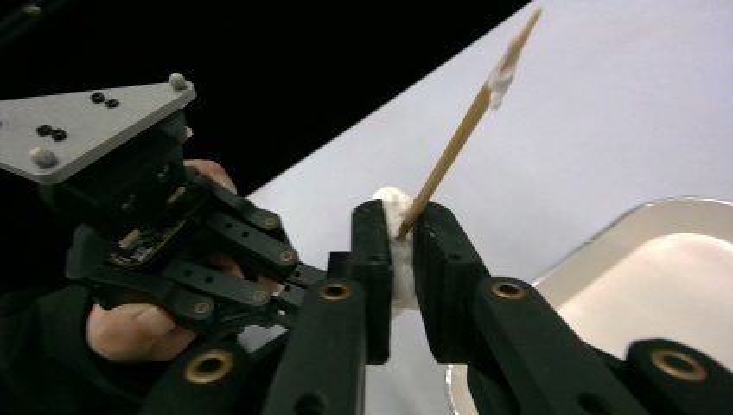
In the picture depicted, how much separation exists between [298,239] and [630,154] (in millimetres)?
262

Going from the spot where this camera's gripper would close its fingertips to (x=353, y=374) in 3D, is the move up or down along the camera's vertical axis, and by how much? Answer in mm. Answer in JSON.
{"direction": "down", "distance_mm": 16}

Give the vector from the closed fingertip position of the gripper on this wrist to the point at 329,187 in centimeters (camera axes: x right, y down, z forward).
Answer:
(-4.6, -2.7, 27.7)

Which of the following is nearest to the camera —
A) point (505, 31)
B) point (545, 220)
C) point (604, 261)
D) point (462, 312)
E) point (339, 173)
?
point (462, 312)

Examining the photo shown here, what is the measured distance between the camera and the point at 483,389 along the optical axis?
6.9 cm

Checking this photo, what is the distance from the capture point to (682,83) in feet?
0.821

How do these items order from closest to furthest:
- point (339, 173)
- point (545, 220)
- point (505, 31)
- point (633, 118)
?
1. point (545, 220)
2. point (633, 118)
3. point (339, 173)
4. point (505, 31)

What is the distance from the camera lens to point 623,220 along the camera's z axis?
180 mm

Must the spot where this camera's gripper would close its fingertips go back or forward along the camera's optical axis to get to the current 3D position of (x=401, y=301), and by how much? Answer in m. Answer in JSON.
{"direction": "back", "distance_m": 0.018}

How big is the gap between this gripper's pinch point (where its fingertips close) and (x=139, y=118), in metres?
0.085

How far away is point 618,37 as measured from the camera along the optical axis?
328 millimetres

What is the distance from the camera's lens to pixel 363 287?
0.072 meters

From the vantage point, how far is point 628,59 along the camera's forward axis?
0.298 metres

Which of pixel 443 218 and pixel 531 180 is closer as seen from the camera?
pixel 443 218

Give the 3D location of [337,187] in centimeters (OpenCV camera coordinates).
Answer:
(-2.8, -2.0, 38.1)

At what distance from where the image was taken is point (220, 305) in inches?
5.66

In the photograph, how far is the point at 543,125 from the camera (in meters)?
0.292

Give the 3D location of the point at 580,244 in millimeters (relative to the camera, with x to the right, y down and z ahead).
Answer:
(116, 20, 203)

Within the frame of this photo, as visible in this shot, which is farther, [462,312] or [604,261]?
[604,261]

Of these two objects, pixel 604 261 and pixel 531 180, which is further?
pixel 531 180

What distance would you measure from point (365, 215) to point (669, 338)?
0.140 m

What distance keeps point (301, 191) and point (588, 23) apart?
13.37 inches

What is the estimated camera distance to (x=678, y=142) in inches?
8.60

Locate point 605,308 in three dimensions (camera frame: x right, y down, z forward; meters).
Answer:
(0.110, 0.047, 0.172)

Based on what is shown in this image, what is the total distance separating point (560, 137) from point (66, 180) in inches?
11.21

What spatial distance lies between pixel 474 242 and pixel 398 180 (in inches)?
4.46

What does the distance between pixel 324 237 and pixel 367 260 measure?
25.3 cm
